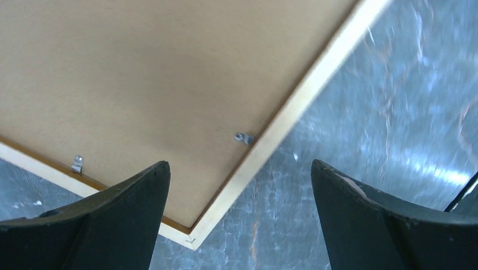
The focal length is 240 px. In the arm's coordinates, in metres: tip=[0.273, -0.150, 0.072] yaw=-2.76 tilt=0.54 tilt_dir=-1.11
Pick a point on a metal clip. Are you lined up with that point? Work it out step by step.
Metal clip: pixel (241, 137)
Spot straight below the gripper: (243, 136)
Gap right in the image ≈ -0.002 m
Gap up in the image ≈ -0.001 m
Image right, in the arm's axes = (cos(yaw), sin(yaw)) = (cos(-2.76), sin(-2.76)) = (-0.928, -0.372)
Image up, in the arm's axes = (-sin(yaw), cos(yaw)) = (0.372, -0.928)
Move = gap right · image right + gap up · image up = -0.002 · (-0.928, -0.372) + (-0.001) · (0.372, -0.928) = (0.001, 0.002) m
Goal = tip + move = (0.273, -0.150) + (0.001, 0.002) = (0.274, -0.148) m
Distance to move = √(0.001² + 0.002²) = 0.002 m
Lined up (within 0.02 m)? 0.002 < 0.02, so yes
